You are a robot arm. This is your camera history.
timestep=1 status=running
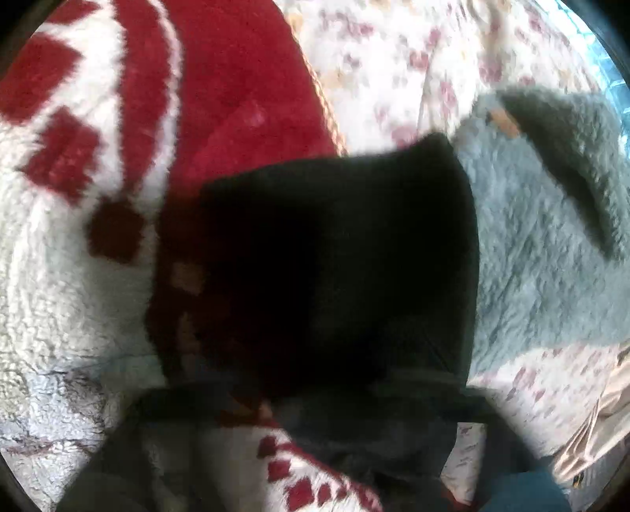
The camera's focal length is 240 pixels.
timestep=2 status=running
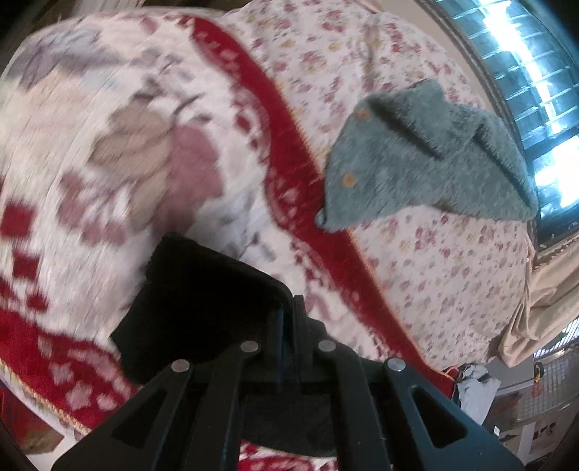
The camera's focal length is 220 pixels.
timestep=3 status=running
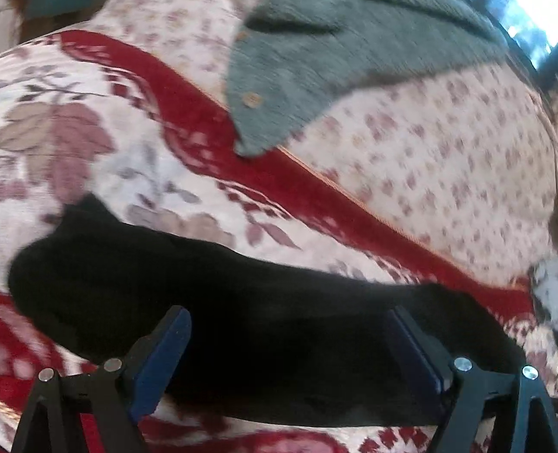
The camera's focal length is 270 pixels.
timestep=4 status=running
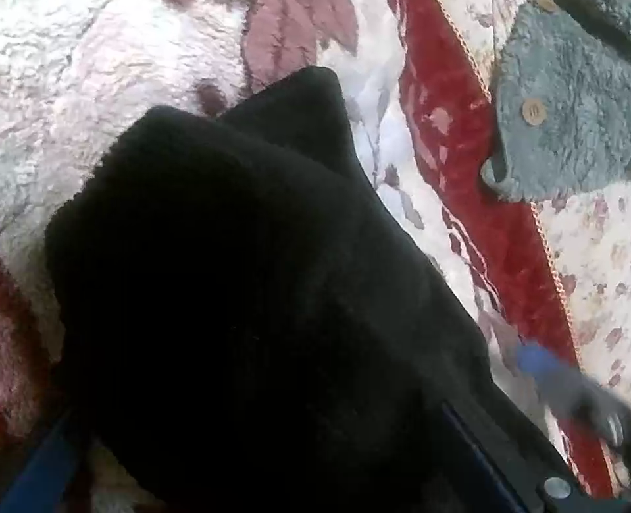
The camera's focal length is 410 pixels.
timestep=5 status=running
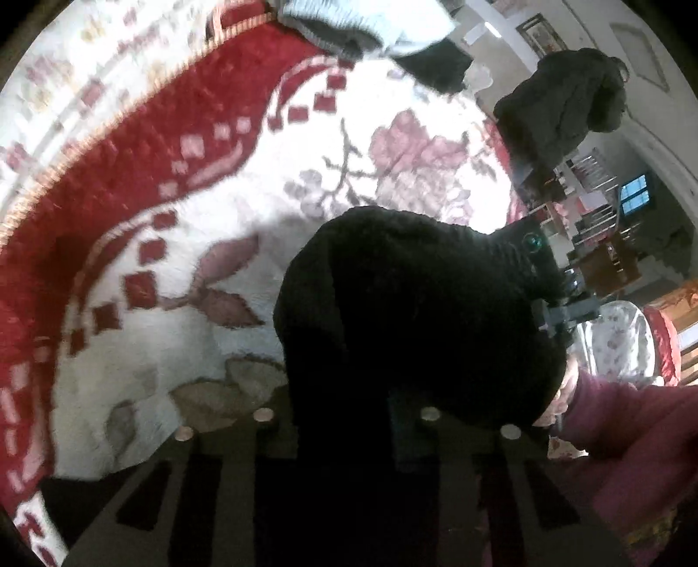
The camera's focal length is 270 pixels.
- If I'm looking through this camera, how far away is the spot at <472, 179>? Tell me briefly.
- The depth of the spot at <472, 179> is 30.8 cm.
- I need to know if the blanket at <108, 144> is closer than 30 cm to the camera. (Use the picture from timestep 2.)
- yes
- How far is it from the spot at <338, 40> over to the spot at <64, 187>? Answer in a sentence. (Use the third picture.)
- The spot at <338, 40> and the spot at <64, 187> are 44.2 cm apart.
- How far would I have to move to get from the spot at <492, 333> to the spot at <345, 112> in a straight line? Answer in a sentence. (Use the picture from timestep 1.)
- A straight line from the spot at <492, 333> to the spot at <345, 112> would be 16.2 cm long.
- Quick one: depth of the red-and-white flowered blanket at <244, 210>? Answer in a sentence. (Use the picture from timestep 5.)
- Judging by eye, the red-and-white flowered blanket at <244, 210> is 19.7 cm from the camera.
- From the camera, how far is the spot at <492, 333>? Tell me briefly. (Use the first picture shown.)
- The spot at <492, 333> sits 12.2 cm from the camera.
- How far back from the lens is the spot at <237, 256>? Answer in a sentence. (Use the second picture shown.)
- The spot at <237, 256> has a depth from the camera of 28.7 cm.
